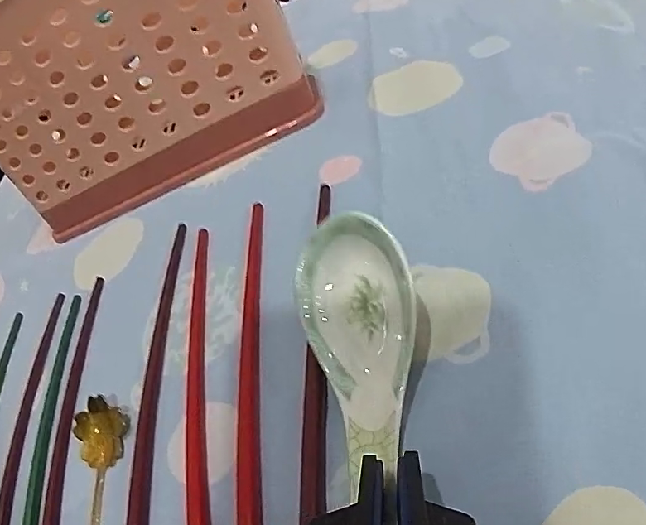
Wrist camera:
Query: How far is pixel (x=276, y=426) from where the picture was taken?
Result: Pixel (x=276, y=426) sits about 15.3 cm away.
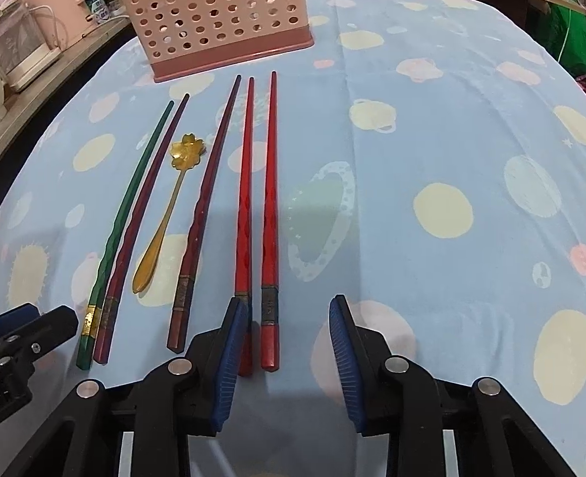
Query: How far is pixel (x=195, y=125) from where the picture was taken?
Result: Pixel (x=195, y=125) sits about 23.4 cm away.
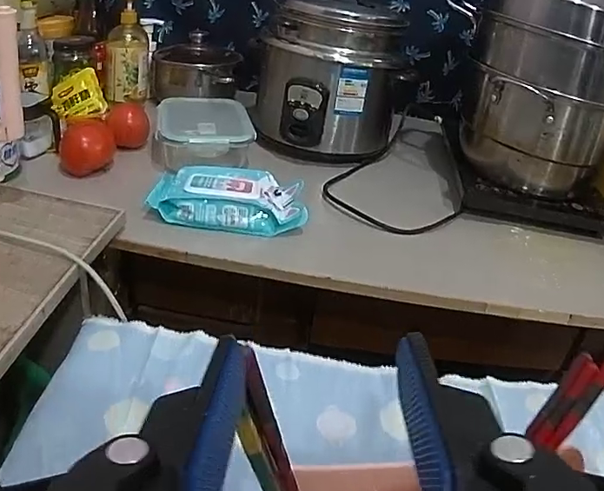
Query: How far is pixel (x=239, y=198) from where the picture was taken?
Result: Pixel (x=239, y=198) sits about 65.7 cm away.
